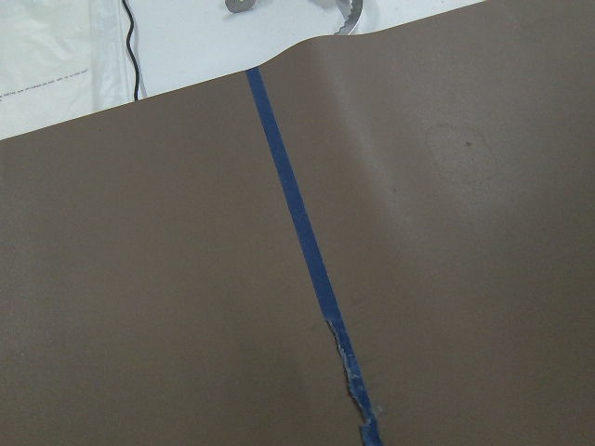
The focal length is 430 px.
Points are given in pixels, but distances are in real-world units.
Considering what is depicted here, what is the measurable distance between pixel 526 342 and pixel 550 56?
0.208m

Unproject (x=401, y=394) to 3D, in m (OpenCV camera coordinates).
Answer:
(0.055, 0.090, 0.230)

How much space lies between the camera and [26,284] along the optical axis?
10.86 inches

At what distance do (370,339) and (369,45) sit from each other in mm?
218

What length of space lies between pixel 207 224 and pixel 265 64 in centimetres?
13.4

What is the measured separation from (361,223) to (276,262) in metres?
0.058

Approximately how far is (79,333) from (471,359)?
0.227 metres

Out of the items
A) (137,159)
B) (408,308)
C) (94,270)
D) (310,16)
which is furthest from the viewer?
(310,16)

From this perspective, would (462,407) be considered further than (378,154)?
No

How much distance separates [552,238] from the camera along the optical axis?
0.256m

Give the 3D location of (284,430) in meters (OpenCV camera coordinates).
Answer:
(-0.007, 0.108, 0.228)

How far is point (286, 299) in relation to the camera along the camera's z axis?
256 mm

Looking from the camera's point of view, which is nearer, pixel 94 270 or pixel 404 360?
pixel 404 360

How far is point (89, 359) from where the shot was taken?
0.253m

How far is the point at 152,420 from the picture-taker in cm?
23.6

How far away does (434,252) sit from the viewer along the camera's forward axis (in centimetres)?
25.9

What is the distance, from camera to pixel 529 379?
0.745 ft

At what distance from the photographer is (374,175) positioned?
0.283 m

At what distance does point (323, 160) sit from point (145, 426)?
0.191m

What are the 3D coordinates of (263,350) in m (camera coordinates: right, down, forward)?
(-0.020, 0.071, 0.245)

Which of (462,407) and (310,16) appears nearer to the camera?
(462,407)

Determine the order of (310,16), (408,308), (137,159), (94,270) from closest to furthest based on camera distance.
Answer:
(408,308) → (94,270) → (137,159) → (310,16)

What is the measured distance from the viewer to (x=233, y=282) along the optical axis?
26.4 cm
